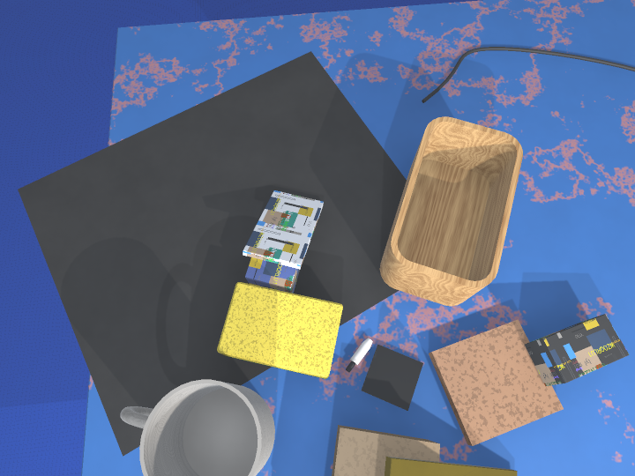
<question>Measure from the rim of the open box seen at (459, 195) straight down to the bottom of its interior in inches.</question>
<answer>About 3 inches</answer>
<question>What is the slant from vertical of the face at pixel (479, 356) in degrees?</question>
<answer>About 90°</answer>
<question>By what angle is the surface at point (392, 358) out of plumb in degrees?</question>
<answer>About 90°</answer>
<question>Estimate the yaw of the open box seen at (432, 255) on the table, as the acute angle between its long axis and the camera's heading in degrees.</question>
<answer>About 20°</answer>
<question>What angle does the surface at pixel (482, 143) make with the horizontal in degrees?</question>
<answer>About 90°</answer>
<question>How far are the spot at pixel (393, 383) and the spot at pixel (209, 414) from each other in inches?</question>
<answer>About 7 inches</answer>
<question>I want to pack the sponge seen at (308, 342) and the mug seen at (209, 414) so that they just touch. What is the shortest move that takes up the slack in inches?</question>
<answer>About 1 inch</answer>
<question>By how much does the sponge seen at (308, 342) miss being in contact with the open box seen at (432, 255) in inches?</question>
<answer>About 2 inches</answer>
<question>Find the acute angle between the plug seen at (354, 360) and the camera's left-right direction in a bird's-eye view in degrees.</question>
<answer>About 52°</answer>
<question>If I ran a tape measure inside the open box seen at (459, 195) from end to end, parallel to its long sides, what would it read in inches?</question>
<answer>About 6 inches</answer>
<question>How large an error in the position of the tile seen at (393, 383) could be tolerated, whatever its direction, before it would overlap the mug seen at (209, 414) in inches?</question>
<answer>About 4 inches</answer>
